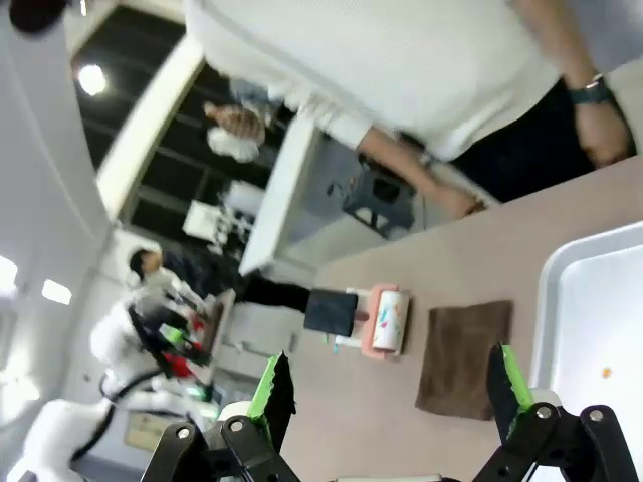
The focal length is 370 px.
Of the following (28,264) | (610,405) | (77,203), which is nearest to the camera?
(610,405)

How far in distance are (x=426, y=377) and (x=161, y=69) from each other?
5.744 meters

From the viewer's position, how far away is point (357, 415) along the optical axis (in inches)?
25.53

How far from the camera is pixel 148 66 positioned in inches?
183.58

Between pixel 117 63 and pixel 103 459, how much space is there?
219.48 inches

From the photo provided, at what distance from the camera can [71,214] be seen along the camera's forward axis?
3.097m

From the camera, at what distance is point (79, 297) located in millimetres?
4053

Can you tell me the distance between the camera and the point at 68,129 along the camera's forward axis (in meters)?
2.371

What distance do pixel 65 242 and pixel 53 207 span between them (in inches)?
26.66

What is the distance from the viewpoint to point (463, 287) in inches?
20.85

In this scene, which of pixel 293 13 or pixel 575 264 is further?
pixel 293 13

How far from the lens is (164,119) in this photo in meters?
4.825

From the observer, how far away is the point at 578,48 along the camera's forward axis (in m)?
0.335

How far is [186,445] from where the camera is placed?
81 millimetres

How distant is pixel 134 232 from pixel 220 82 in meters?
2.819

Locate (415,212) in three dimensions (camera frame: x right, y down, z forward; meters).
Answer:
(0.618, -0.247, 2.222)

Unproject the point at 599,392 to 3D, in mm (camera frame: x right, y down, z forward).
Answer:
(294, 146, 279)

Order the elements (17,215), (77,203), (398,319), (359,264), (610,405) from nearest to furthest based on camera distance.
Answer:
(610,405)
(398,319)
(359,264)
(17,215)
(77,203)

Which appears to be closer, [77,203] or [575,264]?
[575,264]

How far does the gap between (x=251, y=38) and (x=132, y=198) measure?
5143mm

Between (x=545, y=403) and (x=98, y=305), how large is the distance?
5.105 metres

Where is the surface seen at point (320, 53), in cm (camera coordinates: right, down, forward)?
(0.7, -28.8, 48.1)

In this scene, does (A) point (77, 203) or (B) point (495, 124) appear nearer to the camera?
(B) point (495, 124)
